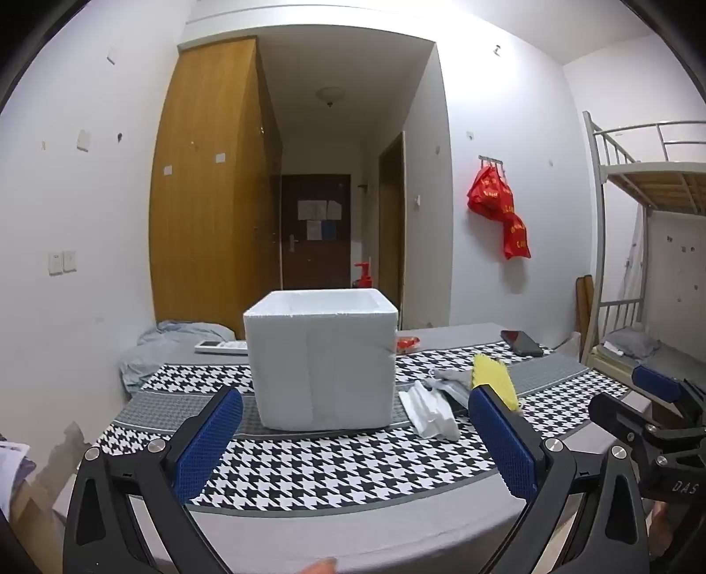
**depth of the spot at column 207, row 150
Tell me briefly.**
About 123cm.

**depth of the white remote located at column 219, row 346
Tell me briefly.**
About 58cm.

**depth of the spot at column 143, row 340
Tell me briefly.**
About 118cm.

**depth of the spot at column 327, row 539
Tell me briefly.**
About 17cm.

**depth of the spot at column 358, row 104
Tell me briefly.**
About 238cm.

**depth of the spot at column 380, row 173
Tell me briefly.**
About 284cm.

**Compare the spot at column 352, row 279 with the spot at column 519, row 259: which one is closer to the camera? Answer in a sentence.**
That's the spot at column 519, row 259.

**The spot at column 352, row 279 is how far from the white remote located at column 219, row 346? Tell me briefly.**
About 362cm, straight-line.

